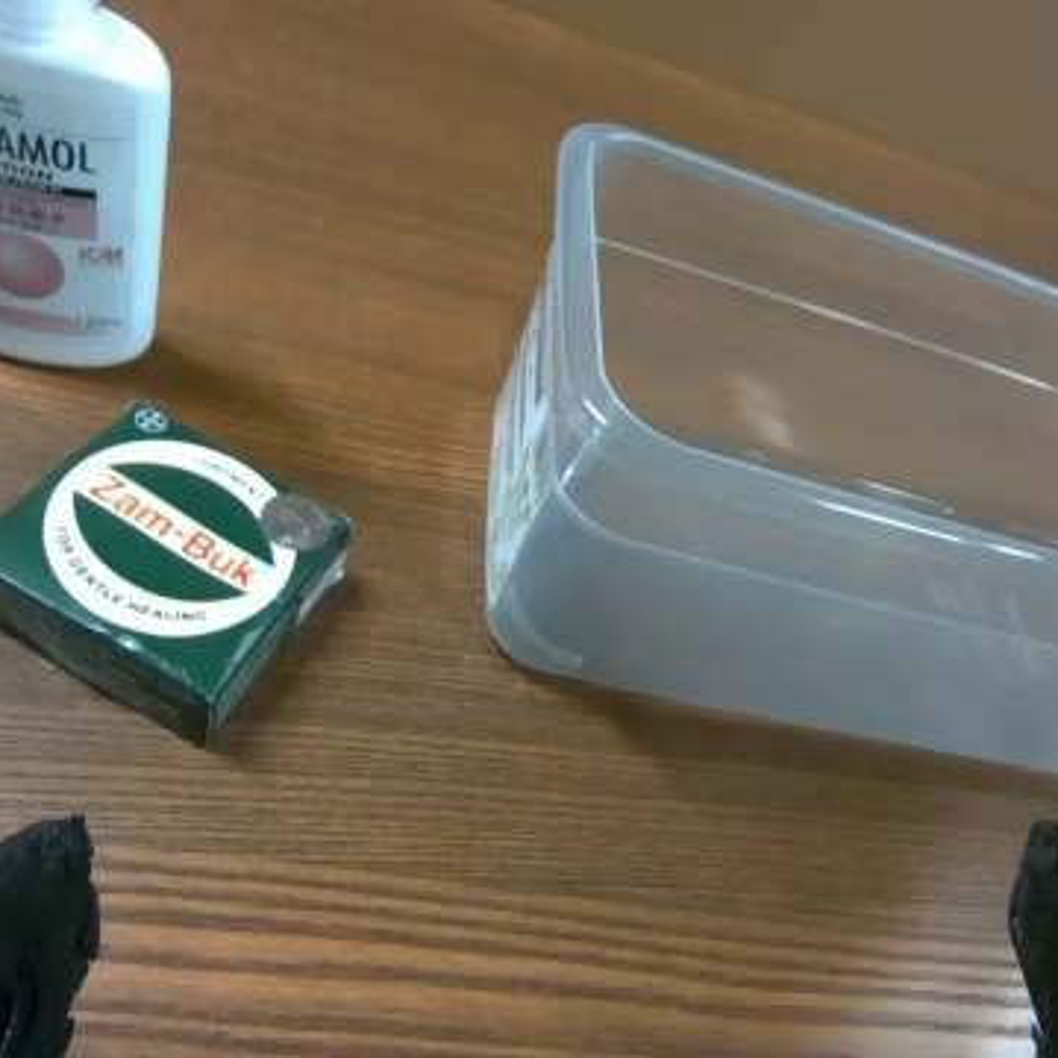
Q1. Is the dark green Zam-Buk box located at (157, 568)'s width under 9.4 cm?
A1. yep

